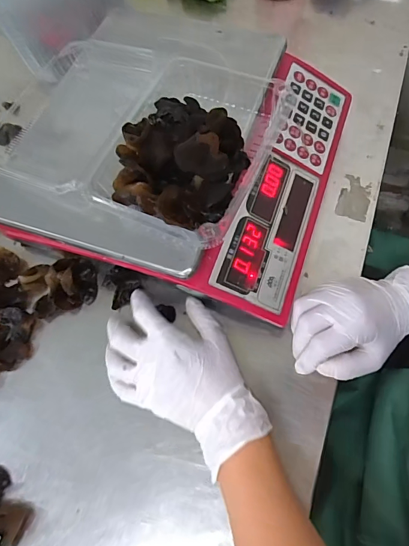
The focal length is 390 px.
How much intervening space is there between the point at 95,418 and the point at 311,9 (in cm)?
63.7

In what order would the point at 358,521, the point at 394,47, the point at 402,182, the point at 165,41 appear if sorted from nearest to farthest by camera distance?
the point at 358,521
the point at 165,41
the point at 394,47
the point at 402,182

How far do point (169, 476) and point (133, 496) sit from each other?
3.5cm

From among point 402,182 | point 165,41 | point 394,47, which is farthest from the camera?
point 402,182

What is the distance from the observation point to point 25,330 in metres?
0.44

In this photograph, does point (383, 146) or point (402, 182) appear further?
point (402, 182)

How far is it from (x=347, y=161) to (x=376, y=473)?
338mm

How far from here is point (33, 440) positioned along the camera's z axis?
1.345 feet

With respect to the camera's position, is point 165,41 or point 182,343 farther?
point 165,41

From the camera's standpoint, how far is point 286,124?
16.10 inches

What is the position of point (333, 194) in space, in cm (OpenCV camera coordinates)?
(15.8, -9.7, 45.2)

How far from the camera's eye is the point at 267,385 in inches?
15.11

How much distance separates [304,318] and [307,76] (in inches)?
11.19

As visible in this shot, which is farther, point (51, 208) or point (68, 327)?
point (68, 327)

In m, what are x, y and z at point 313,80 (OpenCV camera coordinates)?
(0.131, -0.229, 0.431)

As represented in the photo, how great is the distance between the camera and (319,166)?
41.3 cm

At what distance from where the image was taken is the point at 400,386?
0.37 m

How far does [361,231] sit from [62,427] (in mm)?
371

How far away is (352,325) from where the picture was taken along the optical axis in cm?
33.0

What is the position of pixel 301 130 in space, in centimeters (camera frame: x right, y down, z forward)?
(11.0, -16.2, 41.5)

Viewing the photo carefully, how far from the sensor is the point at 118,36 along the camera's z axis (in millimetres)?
447

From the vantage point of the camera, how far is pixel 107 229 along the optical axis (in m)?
0.35

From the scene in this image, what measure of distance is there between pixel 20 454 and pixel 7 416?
0.129 ft
